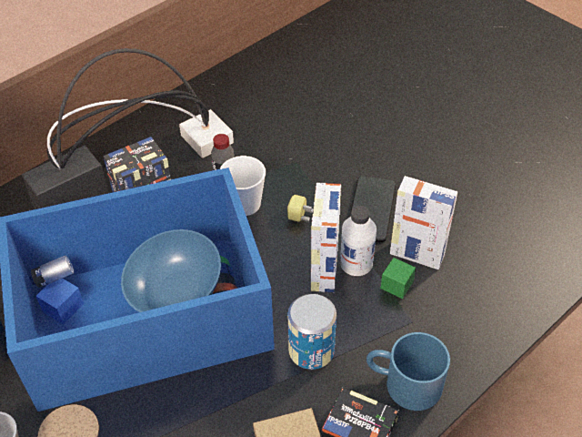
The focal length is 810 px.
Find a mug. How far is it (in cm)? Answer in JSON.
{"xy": [416, 365], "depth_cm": 129.6}
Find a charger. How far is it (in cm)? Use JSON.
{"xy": [298, 208], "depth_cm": 147.1}
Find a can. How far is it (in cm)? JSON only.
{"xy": [312, 330], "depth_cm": 121.5}
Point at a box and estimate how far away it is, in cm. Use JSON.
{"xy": [422, 222], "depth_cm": 135.5}
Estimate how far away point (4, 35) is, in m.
3.048
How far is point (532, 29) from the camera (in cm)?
187.9
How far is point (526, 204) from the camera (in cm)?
152.4
